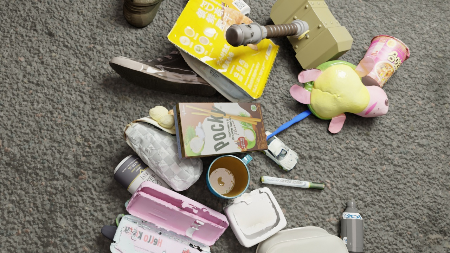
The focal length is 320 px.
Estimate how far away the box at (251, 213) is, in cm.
67.2
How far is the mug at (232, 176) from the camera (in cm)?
67.1
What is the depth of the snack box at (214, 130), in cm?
64.3
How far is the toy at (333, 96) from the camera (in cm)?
74.3
